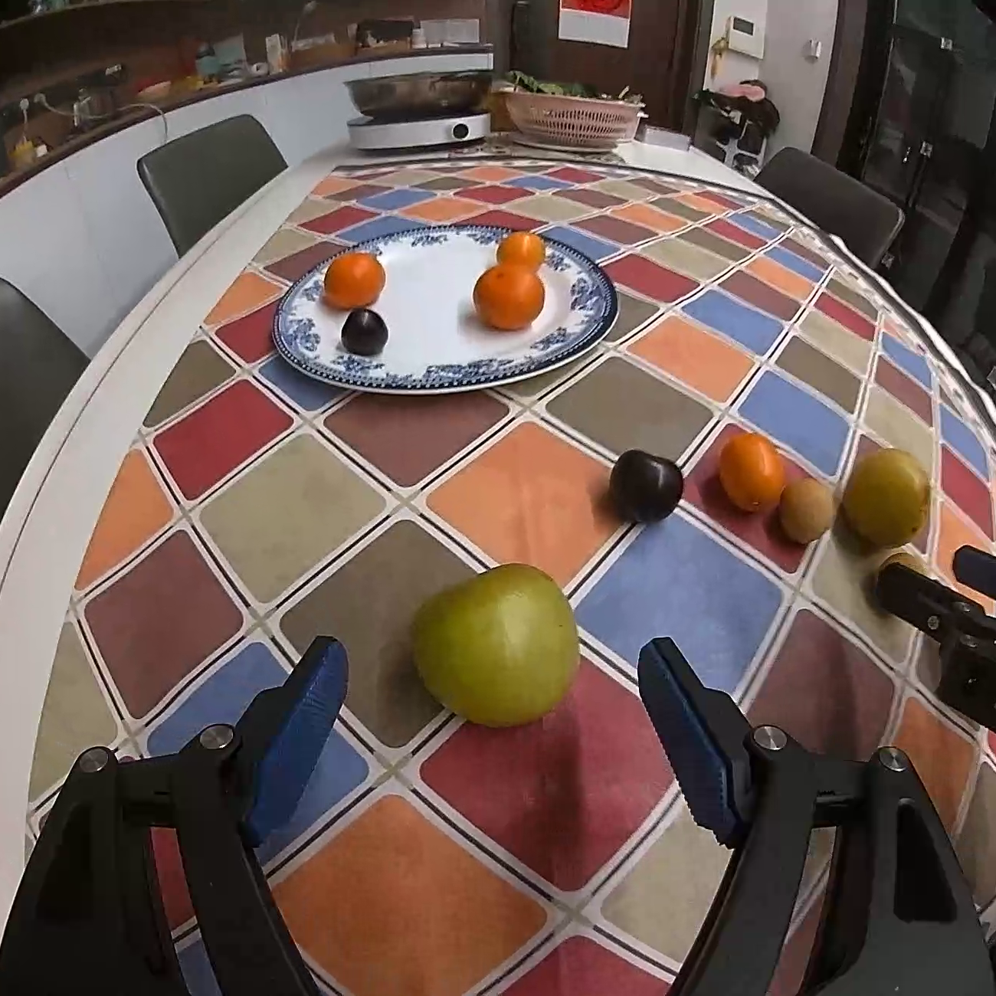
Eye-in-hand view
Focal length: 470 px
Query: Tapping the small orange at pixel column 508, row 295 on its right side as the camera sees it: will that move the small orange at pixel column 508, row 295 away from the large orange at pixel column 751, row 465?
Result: Yes
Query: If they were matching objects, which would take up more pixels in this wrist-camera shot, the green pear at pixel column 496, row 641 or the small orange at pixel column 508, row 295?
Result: The green pear
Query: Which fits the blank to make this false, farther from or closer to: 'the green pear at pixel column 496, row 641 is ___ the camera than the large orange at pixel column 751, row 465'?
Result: Farther from
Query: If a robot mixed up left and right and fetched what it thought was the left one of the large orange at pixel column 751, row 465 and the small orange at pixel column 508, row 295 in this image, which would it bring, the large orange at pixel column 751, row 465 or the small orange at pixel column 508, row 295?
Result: The large orange
